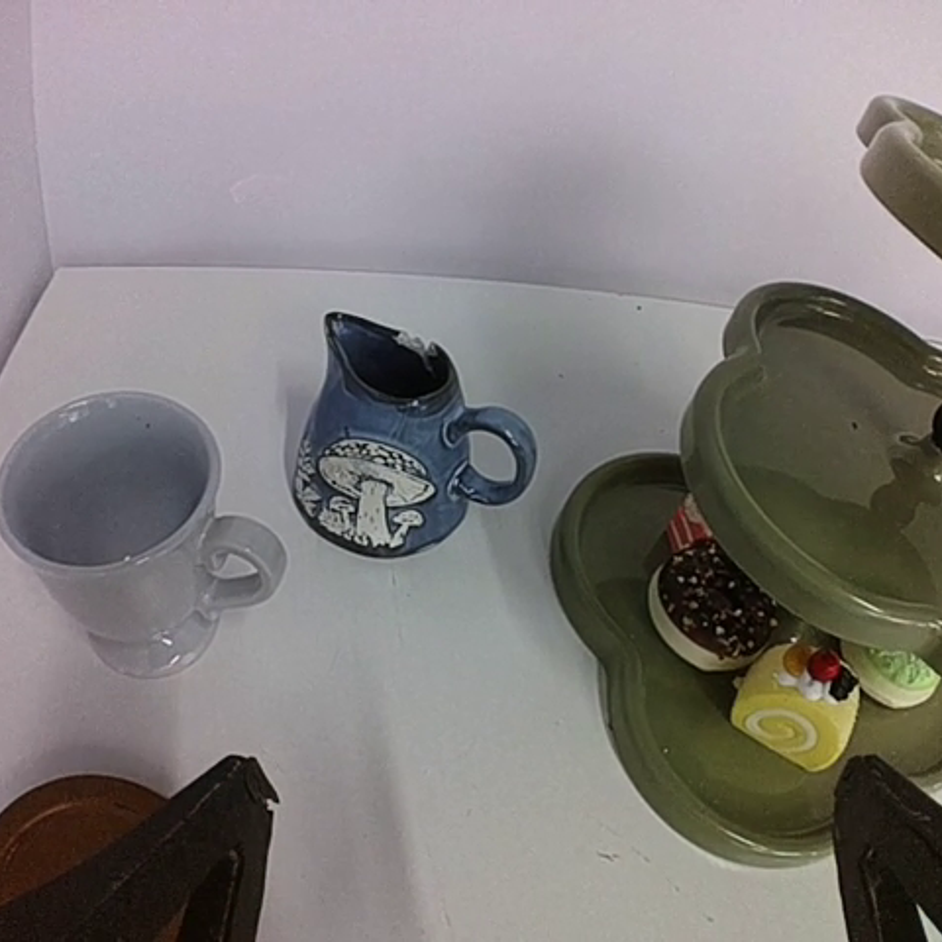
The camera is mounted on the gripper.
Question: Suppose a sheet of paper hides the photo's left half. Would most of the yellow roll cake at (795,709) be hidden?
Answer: no

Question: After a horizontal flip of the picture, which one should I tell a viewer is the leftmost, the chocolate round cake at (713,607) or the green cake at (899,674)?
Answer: the green cake

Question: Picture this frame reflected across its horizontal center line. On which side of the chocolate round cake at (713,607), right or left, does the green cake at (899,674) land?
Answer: right

